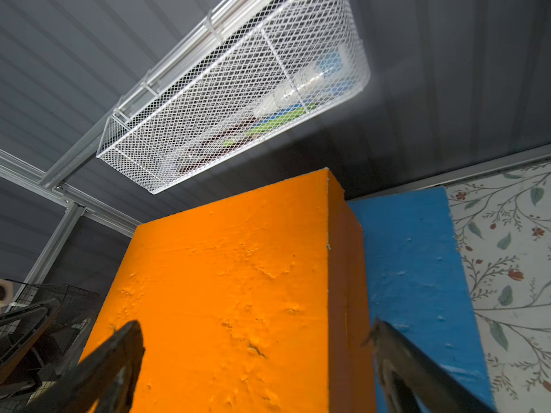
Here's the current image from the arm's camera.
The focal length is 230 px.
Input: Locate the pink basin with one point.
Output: I don't see any pink basin in this image.
Input: Any idea how far the surface at (8, 396) is from the surface at (108, 205) (millimetres)?
Output: Just about 564 millimetres.
Input: Where in the image do you see the blue box, and how far from the camera (in millimetres)?
Output: (412, 257), 248 millimetres
